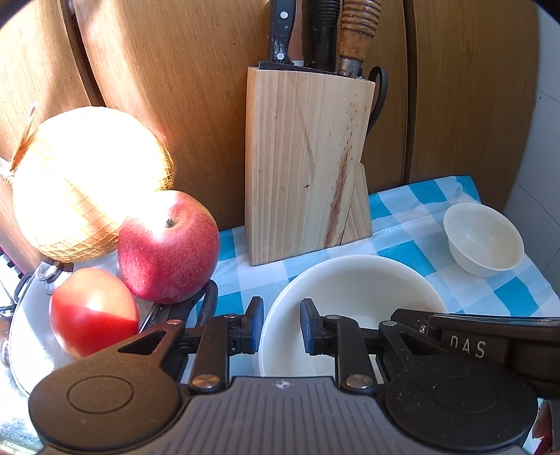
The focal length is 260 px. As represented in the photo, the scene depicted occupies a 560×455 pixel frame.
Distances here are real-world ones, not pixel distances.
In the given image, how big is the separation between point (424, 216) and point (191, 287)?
32.0 centimetres

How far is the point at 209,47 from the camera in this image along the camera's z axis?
0.206 metres

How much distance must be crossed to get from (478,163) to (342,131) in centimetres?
35.9

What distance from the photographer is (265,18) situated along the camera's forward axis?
0.195m

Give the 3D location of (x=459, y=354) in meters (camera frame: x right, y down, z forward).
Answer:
(0.058, 0.036, 0.065)

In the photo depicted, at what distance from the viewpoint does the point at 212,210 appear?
35.0 cm

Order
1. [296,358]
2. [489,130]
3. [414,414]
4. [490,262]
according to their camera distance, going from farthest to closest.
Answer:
1. [489,130]
2. [490,262]
3. [296,358]
4. [414,414]

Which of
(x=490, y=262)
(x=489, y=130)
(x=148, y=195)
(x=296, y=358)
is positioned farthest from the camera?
(x=489, y=130)

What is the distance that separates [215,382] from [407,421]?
4.8 cm

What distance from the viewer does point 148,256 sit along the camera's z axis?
0.518 feet

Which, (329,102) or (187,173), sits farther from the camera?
(187,173)

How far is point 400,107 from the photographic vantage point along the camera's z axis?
0.974ft

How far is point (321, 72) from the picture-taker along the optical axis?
0.623 ft

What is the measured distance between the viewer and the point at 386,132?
322 mm

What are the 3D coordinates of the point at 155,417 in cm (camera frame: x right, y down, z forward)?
(-2.8, 3.9, 4.3)

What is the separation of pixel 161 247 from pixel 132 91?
195 millimetres

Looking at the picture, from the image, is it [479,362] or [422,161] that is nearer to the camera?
[479,362]

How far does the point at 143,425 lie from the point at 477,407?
76 mm

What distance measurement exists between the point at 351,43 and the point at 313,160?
12.0cm

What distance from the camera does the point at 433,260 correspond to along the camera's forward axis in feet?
0.923

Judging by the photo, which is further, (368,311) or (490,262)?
(490,262)

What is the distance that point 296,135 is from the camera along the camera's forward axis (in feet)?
0.729

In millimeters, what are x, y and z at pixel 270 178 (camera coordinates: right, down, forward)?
(-11, -62, 246)
